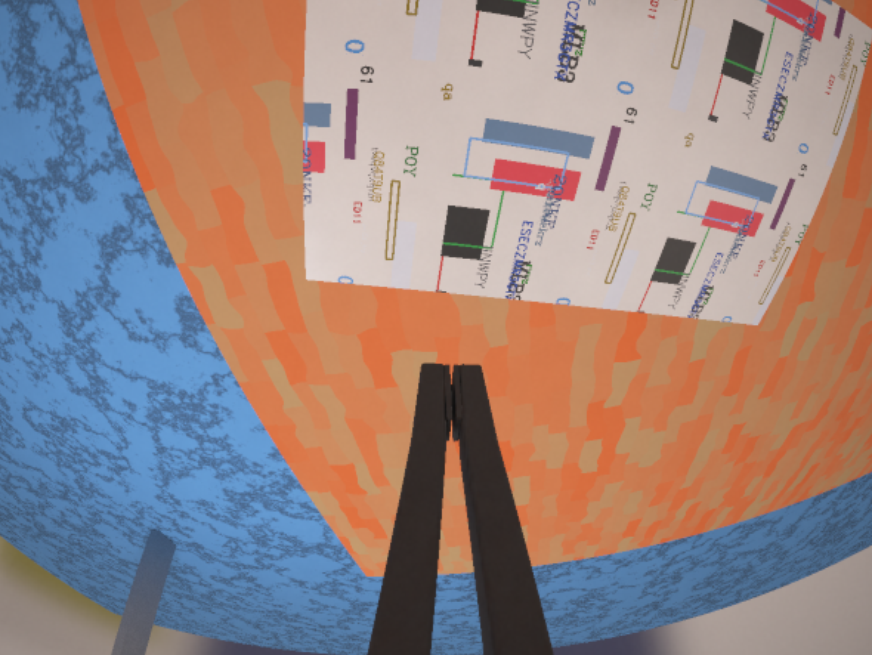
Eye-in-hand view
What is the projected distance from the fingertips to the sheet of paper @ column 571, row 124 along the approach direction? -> about 0.120 metres
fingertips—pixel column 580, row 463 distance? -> about 0.284 metres
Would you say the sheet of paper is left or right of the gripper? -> right
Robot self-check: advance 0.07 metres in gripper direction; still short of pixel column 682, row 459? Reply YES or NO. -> YES
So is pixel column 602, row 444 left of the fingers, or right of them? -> right
